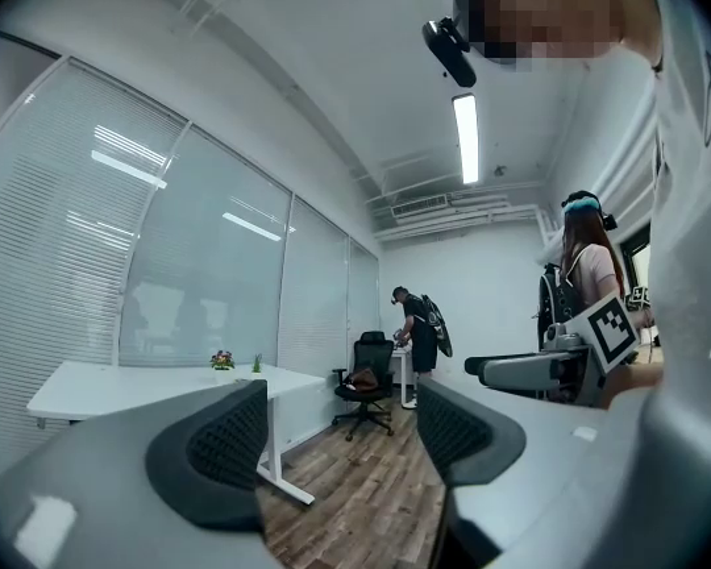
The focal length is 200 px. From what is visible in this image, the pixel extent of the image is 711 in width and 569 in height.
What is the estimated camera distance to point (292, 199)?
1.773 m

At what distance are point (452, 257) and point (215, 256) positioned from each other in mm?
3379

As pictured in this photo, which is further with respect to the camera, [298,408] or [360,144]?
[360,144]

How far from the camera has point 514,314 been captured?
2658 millimetres

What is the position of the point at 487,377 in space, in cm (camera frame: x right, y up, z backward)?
(12.3, -8.6, -15.6)

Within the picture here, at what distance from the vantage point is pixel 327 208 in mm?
2281

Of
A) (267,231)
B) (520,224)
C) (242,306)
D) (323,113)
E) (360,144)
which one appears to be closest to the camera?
(242,306)

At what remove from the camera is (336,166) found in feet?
8.434

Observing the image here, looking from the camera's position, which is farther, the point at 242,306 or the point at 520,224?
the point at 520,224

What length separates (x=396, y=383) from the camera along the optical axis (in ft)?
9.944

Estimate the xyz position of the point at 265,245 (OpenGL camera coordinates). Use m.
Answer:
(-0.717, 0.311, -1.481)

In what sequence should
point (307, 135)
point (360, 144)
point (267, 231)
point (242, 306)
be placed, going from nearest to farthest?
point (242, 306)
point (267, 231)
point (307, 135)
point (360, 144)

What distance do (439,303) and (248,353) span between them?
288.5cm

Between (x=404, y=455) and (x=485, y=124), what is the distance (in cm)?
354.2

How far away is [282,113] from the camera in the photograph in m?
1.662

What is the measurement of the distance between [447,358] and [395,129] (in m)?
3.348

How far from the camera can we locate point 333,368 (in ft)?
6.869

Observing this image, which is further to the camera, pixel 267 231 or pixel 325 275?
pixel 325 275

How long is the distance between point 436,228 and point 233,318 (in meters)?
3.113

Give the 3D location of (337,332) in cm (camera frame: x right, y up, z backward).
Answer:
(-20.2, -55.3, -223.6)

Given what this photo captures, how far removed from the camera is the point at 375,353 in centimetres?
232.3

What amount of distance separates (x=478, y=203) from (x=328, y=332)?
9.676 ft

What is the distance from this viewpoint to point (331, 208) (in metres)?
2.359
